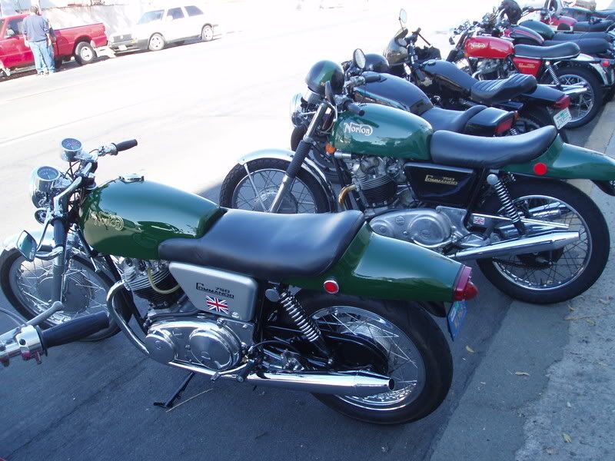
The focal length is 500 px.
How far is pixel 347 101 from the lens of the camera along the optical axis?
3.48m

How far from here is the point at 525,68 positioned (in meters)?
6.72

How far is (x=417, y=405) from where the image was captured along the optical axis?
238 centimetres

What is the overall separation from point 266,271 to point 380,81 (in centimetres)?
257

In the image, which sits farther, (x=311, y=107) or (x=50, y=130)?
(x=50, y=130)

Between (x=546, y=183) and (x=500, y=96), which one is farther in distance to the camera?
(x=500, y=96)

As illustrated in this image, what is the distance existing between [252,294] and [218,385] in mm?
950

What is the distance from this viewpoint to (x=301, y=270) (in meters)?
2.07

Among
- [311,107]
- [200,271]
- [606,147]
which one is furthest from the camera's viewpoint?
[606,147]

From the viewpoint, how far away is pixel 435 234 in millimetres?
3354

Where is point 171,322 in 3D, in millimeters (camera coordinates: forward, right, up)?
(2441, -661, -445)

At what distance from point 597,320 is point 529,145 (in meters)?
1.19

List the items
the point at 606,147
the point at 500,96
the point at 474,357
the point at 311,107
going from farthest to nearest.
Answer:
1. the point at 606,147
2. the point at 500,96
3. the point at 311,107
4. the point at 474,357

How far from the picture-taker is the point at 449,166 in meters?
3.21

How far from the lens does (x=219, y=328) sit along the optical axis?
2348 millimetres

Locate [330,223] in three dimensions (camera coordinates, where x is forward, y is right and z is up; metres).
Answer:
(2.18, 0.10, 0.03)

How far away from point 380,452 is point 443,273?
0.97 meters

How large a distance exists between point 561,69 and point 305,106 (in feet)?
15.4

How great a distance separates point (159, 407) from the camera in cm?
278

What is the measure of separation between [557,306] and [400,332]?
1.69m

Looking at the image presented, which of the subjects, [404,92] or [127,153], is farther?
[127,153]

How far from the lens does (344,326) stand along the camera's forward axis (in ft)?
7.82

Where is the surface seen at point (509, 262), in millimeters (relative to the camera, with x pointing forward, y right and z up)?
(3404, 1362, -215)
